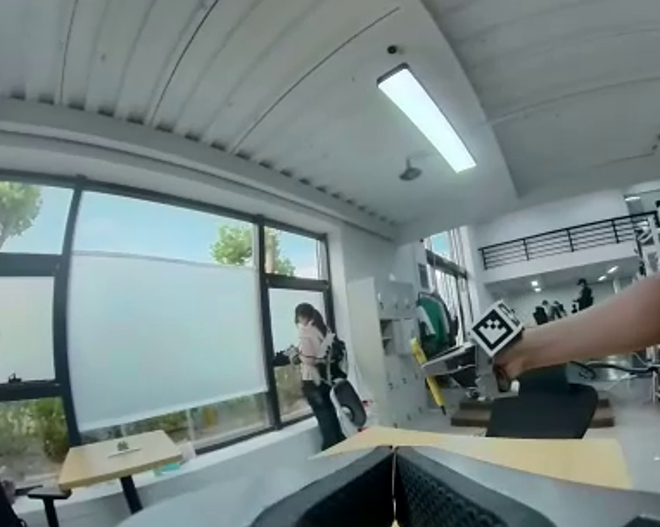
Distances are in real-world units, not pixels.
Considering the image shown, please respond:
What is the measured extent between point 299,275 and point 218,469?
7.145 feet

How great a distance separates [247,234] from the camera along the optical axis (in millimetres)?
2901

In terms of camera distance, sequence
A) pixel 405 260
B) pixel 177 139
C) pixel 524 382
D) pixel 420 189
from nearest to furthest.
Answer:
pixel 524 382 → pixel 177 139 → pixel 420 189 → pixel 405 260

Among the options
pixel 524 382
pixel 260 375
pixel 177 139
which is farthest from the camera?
pixel 260 375

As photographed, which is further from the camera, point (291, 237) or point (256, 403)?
point (291, 237)

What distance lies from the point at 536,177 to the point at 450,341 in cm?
280.5

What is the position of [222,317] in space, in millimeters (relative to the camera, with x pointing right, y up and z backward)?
(-1027, -469, -2458)

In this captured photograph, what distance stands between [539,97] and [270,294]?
308.2 centimetres

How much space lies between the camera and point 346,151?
8.339ft

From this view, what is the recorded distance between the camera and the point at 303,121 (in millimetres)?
2178

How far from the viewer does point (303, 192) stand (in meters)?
2.980

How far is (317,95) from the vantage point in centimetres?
192.9

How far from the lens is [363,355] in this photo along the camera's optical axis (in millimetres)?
2832

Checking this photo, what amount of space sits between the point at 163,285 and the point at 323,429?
74.35 inches

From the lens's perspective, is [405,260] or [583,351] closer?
[583,351]

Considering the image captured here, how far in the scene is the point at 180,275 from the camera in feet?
7.572

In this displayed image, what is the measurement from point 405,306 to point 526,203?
7.006ft

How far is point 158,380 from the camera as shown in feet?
6.214

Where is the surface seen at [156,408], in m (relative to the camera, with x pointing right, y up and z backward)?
(-1.447, -1.055, -1.802)

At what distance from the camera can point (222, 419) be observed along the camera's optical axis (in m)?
2.160

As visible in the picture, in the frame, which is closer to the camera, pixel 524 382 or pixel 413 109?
pixel 524 382

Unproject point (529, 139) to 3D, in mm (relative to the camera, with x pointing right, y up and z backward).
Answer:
(1862, 1354, -2121)

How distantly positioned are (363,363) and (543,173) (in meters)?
3.220
